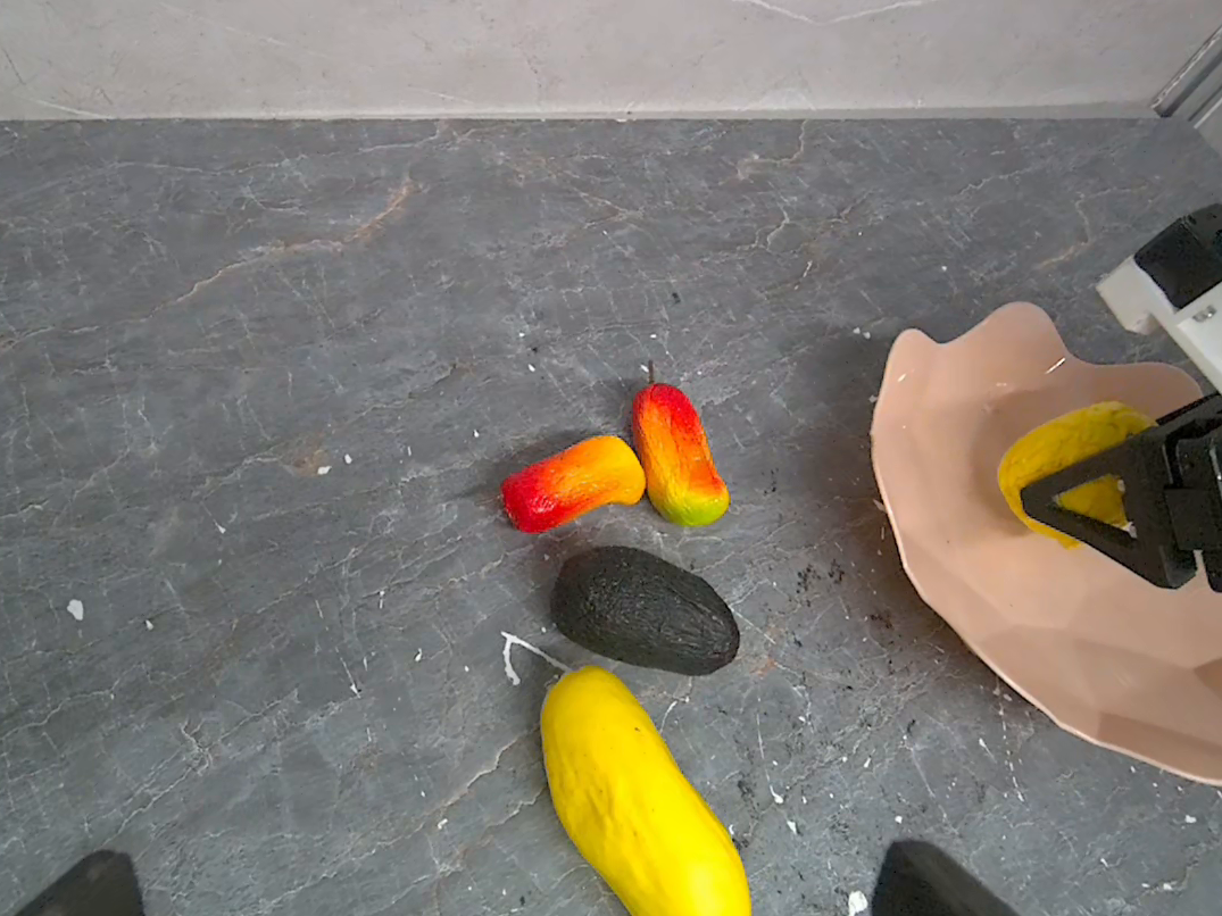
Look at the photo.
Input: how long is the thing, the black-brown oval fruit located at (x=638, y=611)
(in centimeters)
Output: 9.0 cm
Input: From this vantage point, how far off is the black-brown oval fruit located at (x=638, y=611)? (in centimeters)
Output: 35.3 cm
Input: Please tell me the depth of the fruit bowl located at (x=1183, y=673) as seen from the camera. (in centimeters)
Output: 40.9 cm
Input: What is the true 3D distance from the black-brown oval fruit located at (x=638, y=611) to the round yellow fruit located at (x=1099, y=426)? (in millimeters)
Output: 255 mm
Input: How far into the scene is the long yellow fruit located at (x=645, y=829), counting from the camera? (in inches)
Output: 11.9 in
